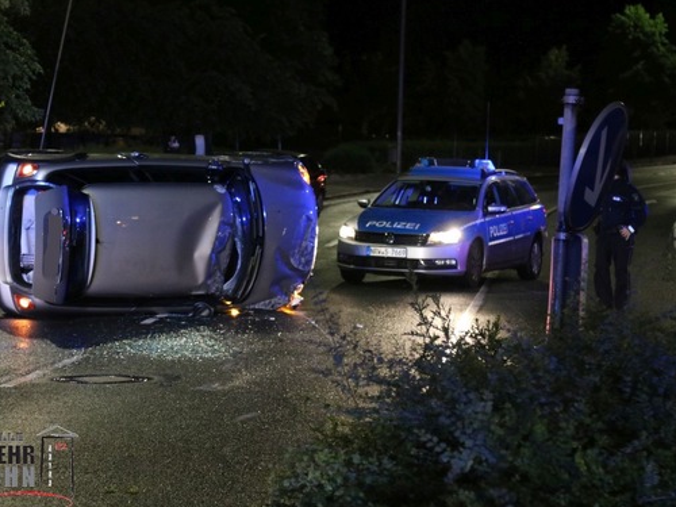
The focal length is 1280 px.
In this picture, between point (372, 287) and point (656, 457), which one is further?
point (372, 287)

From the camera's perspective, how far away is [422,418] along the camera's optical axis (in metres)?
4.91

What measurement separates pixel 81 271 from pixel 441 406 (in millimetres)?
7806

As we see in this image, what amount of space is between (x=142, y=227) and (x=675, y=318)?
22.0 feet

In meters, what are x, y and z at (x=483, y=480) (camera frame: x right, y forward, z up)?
(0.51, 4.52, -0.80)

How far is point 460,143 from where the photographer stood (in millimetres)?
55986

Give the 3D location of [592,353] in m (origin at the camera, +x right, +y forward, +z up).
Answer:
(1.11, 5.60, -0.44)

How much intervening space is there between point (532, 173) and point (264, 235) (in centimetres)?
4431

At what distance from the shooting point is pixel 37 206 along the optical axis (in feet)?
37.9

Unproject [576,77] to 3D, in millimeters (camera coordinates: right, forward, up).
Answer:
(12961, 69640, 9550)

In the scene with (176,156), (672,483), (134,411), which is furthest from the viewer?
(176,156)

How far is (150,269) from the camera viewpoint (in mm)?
12178

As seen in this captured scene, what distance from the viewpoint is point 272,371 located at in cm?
1038

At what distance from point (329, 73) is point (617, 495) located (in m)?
44.7

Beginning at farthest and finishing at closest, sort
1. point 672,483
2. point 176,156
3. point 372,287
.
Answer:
point 372,287 → point 176,156 → point 672,483

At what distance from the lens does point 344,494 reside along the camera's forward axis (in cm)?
468

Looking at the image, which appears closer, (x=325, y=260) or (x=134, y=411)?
(x=134, y=411)

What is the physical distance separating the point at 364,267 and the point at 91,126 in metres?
23.6

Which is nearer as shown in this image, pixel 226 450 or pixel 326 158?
pixel 226 450

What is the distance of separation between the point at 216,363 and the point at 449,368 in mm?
5717

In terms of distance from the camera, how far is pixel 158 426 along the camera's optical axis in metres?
8.32

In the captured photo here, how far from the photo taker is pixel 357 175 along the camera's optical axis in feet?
152

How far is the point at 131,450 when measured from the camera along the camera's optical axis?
7650 millimetres
